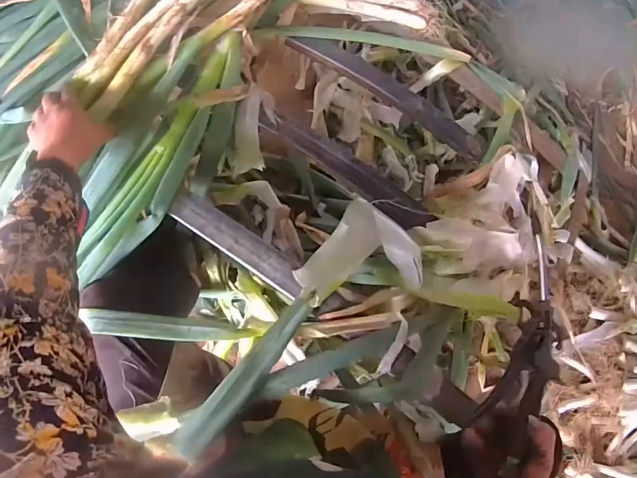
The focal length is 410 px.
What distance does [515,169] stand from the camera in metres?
0.605

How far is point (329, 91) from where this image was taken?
0.952 meters

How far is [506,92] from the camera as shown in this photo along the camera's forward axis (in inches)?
26.23

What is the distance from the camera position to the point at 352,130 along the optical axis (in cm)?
93.7

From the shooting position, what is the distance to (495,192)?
24.06 inches

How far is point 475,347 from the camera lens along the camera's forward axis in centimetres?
88.3

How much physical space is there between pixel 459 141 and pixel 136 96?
482 millimetres

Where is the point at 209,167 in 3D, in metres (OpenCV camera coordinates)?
(-0.151, -0.104, 0.561)

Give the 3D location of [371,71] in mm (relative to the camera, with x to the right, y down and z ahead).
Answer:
(97, -269, 619)

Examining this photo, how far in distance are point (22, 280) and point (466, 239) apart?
1.652 ft

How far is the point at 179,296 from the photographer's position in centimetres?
70.2

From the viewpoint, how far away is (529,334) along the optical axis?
14.68 inches

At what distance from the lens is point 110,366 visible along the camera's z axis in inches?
15.72

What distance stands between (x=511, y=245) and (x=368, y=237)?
203 mm

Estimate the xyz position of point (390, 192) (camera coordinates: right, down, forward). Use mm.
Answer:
(100, -64, 554)

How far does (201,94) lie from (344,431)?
54.2cm

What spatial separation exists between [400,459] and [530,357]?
251 mm
